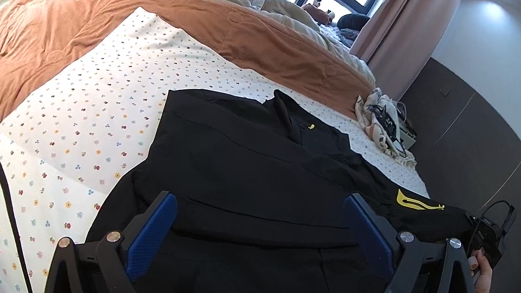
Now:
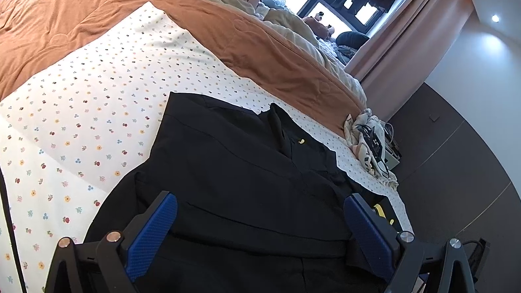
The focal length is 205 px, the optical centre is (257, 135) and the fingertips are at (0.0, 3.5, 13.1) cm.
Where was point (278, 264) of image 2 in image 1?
[293, 257]
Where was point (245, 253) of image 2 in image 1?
[257, 247]
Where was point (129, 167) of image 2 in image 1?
[129, 167]
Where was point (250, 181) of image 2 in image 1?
[257, 170]
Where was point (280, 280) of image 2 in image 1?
[296, 274]
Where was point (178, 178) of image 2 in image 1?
[179, 173]
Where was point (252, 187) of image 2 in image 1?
[260, 176]
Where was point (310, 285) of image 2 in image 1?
[330, 277]
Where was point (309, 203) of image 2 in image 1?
[323, 189]
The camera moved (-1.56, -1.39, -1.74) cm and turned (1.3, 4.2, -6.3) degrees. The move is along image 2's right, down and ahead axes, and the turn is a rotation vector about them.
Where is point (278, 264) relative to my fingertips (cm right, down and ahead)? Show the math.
Same point in image 1: (293, 257)
Lens distortion: large, but it mostly cancels out here
Corrected for the turn = (293, 257) rotated by (-1.3, -4.2, 6.3) degrees = (264, 265)
Disparity in x = 264 - 278 = -14 px
Pixels from centre = 264 - 257 = 7 px
Depth = (focal length * move right - pixels from centre * move ahead) / disparity = (205 * (-1.56) - 7 * (-1.74)) / (-14) = (-319.8 - (-12.18)) / (-14) = -307.62 / (-14) = 22.0 cm
Right of the camera ≈ 2.6 cm
Down from the camera ≈ 16.2 cm
From the fingertips = (right, down, depth) - fingertips = (2.6, 16.2, 22.0) - (0.0, 3.5, 13.1) = (2.6, 12.7, 8.9) cm
Between the fingers? no
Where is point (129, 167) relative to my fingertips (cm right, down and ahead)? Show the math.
Same point in image 1: (129, 167)
Lens distortion: large, but it mostly cancels out here
Corrected for the turn = (129, 167) rotated by (-1.3, -4.2, 6.3) degrees = (103, 158)
Disparity in x = 103 - 129 = -26 px
Pixels from centre = 103 - 257 = -154 px
Depth = (focal length * move right - pixels from centre * move ahead) / disparity = (205 * (-1.56) - (-154) * (-1.74)) / (-26) = (-319.8 - 267.96) / (-26) = -587.76 / (-26) = 22.6 cm
Right of the camera ≈ -16.7 cm
Down from the camera ≈ 4.1 cm
From the fingertips = (right, down, depth) - fingertips = (-16.7, 4.1, 22.6) - (0.0, 3.5, 13.1) = (-16.7, 0.6, 9.5) cm
Between the fingers? no
